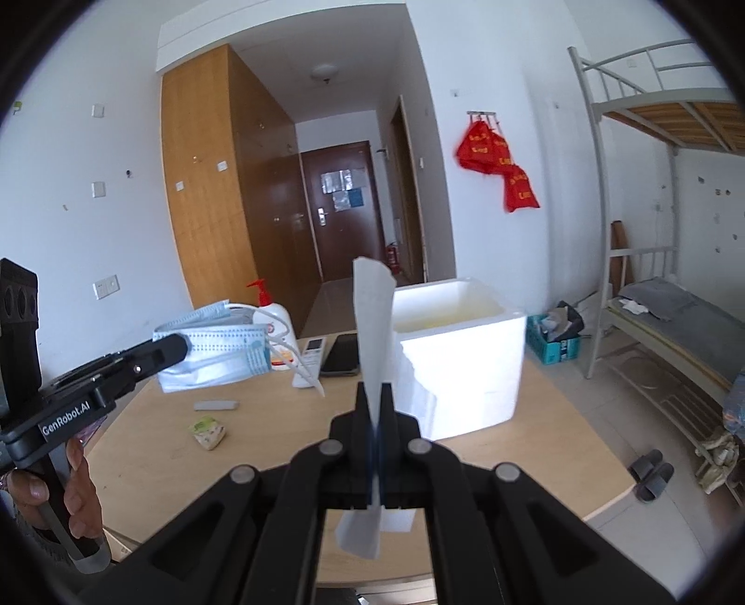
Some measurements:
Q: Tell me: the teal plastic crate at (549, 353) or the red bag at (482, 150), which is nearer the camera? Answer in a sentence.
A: Between the teal plastic crate at (549, 353) and the red bag at (482, 150), the lens is nearest to the red bag.
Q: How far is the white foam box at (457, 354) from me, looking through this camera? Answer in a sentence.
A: The scene depth at the white foam box at (457, 354) is 298 mm.
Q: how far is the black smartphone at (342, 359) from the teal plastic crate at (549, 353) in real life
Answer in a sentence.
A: In the real scene, the teal plastic crate at (549, 353) and the black smartphone at (342, 359) are separated by 1525 mm, point to point.
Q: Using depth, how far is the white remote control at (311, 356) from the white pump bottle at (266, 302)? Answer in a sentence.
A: The straight-line distance between the white remote control at (311, 356) and the white pump bottle at (266, 302) is 147 mm.
